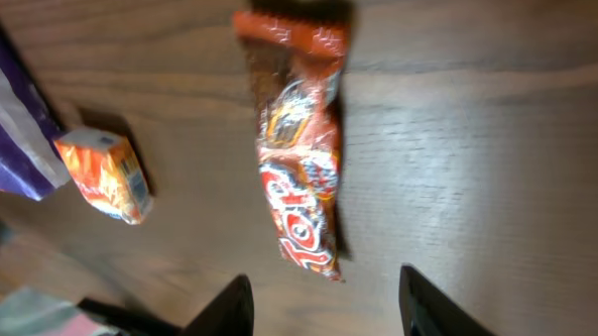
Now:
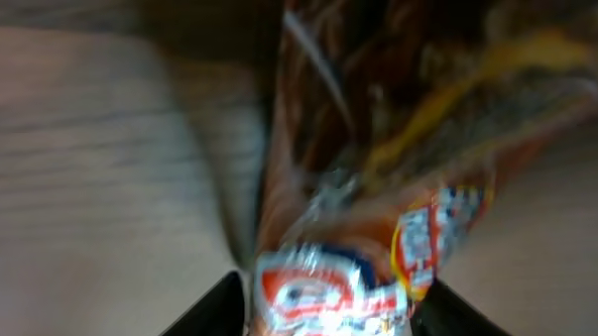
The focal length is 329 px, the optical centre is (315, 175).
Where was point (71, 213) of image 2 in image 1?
[209, 158]
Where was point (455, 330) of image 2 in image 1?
on the gripper
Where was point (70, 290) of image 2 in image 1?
[204, 197]
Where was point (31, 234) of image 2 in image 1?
[196, 166]
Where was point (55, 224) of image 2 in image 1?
[204, 162]
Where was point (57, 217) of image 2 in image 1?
[205, 159]
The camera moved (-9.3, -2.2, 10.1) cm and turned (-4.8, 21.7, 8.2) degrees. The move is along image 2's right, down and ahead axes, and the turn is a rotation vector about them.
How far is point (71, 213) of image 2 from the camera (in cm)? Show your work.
Same point in image 1: (209, 158)
Lens distortion: small
Without the rotation = (209, 158) rotated by (4.8, -21.7, -8.2) degrees = (38, 152)
Shift in y = 152 - 213 = -61 px
Pixels from centre = 152 - 175 = -23 px
Depth = (focal length × move down - pixels from centre × move ahead) / shift = (329 × (-2.2) - (-23) × 10.1) / (-61) = (-723.8 - (-232.3)) / (-61) = -491.5 / (-61) = 8.1 cm
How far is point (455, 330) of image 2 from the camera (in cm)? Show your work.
Same point in image 1: it moves with the camera, so can't triangulate
Estimated depth ≈ 6.0 cm
